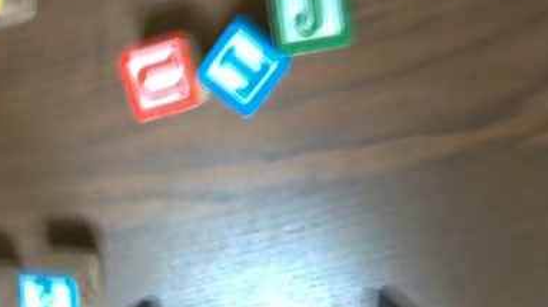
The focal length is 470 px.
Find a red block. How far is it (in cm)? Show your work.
Pixel: (165, 93)
Endpoints: (148, 42), (172, 115)
Size in pixels = √((172 - 148)² + (115 - 42)²) = 77 px
Actual size ≈ 3.3 cm
Depth = focal length · actual size / size in pixels = 470 · 3.3 / 77 = 20.1 cm
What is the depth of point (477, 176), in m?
0.232
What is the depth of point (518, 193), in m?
0.233
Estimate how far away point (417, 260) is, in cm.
24.5
